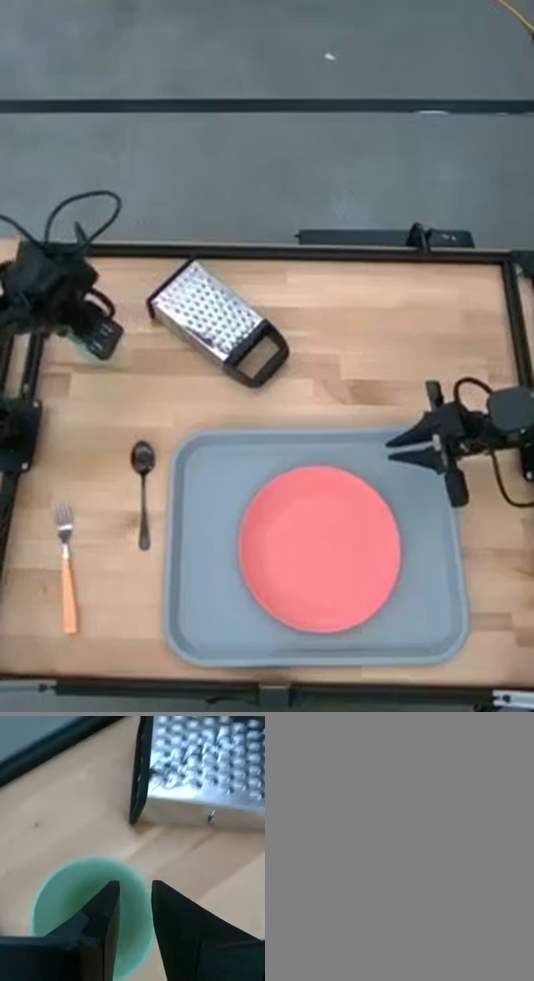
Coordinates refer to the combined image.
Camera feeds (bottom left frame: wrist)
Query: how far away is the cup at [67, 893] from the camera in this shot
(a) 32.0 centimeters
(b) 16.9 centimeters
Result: (b) 16.9 centimeters
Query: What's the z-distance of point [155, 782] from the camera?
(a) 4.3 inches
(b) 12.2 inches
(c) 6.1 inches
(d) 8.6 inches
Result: (d) 8.6 inches
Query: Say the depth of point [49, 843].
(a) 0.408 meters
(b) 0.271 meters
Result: (b) 0.271 meters
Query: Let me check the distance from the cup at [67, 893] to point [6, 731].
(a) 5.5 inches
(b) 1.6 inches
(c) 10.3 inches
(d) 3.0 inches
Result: (c) 10.3 inches
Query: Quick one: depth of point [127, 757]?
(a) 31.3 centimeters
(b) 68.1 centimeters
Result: (a) 31.3 centimeters
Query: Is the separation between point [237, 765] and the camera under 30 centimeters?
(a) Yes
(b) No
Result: (a) Yes
